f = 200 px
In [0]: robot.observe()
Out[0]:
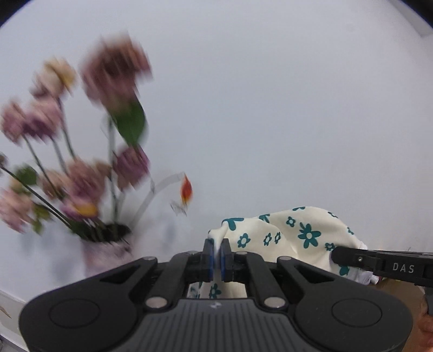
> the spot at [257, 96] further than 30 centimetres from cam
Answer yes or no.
yes
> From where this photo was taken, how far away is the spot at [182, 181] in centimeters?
48.2 centimetres
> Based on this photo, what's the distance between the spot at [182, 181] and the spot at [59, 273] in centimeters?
49.8 centimetres
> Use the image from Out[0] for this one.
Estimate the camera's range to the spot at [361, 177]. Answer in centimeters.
57.8 centimetres
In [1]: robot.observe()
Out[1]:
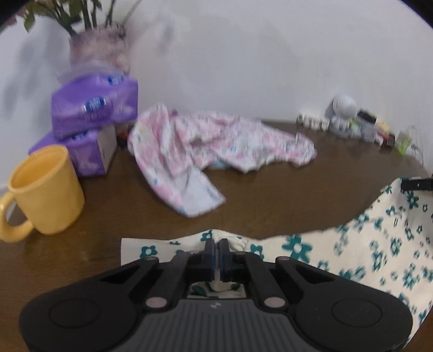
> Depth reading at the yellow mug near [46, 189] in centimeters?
16.4 centimetres
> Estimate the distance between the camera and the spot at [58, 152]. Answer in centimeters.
19.8 centimetres
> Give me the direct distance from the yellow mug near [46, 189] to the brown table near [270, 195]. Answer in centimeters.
29.4 centimetres
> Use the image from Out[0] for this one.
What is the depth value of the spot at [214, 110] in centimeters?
46.1 centimetres
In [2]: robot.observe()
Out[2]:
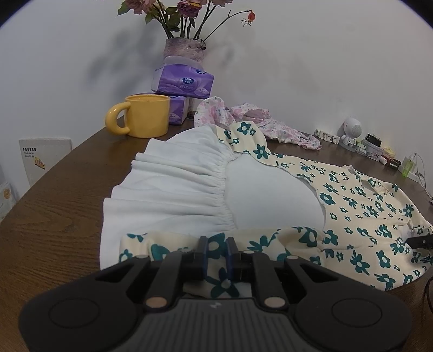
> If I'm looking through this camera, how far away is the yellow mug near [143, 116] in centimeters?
35.0 centimetres
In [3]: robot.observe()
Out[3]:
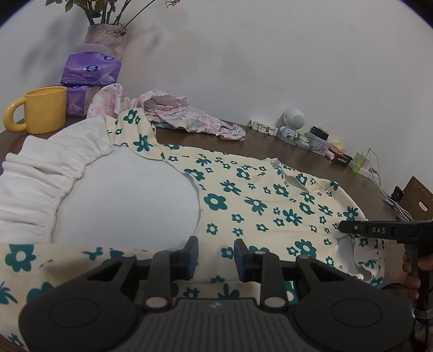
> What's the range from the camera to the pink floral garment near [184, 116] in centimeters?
41.5 centimetres
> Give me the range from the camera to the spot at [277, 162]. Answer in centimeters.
39.1 centimetres
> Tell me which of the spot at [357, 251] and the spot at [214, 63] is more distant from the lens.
the spot at [214, 63]
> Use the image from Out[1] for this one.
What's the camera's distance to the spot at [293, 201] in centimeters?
28.0 centimetres
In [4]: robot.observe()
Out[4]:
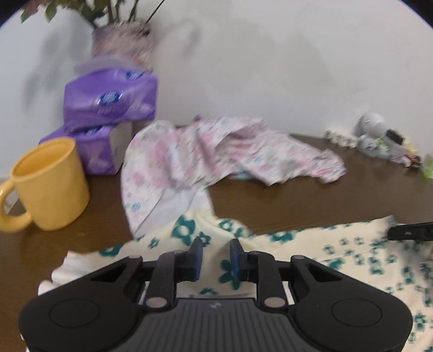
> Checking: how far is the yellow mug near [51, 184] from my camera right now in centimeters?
15.8 centimetres
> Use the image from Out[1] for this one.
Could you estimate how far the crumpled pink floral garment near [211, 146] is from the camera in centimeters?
31.7 centimetres
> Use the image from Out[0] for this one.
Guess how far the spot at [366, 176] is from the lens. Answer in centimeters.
58.3 centimetres
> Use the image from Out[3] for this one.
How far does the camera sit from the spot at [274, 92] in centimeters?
65.3 centimetres
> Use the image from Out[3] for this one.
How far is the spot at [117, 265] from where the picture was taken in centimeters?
8.4 centimetres
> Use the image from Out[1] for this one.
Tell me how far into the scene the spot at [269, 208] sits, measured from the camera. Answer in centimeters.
26.5 centimetres
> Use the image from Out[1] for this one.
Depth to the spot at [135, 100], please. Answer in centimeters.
26.1 centimetres
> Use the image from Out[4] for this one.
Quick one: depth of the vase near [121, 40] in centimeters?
24.0 centimetres
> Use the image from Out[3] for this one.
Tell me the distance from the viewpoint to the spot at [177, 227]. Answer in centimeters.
18.8 centimetres
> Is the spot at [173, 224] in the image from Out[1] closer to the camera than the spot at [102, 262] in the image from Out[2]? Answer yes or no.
no
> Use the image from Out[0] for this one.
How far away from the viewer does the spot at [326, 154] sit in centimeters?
53.6 centimetres
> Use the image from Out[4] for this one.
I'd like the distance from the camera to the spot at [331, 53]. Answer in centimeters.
36.7 centimetres
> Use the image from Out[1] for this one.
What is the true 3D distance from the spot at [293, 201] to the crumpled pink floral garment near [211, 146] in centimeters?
15.4 centimetres
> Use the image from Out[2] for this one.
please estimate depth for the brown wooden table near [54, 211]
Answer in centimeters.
17.2 centimetres
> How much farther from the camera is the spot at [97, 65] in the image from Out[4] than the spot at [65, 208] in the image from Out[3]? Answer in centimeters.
5.1 centimetres
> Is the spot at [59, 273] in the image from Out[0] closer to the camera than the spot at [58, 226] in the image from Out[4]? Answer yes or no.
no
